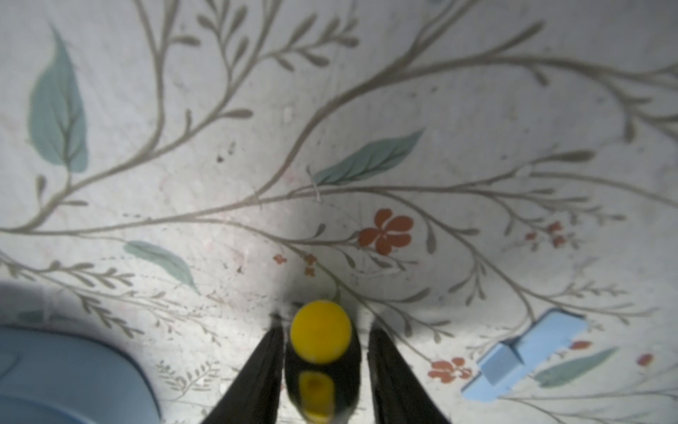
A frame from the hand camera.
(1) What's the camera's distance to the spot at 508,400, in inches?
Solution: 4.6 in
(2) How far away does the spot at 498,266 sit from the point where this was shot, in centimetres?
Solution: 7.8 cm
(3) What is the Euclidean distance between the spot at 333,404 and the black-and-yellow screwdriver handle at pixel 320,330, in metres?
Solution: 0.021 m
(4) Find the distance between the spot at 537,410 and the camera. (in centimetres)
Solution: 11.9 cm
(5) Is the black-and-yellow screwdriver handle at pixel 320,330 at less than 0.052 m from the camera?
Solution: nope
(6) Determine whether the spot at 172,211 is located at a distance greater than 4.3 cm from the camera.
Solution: yep
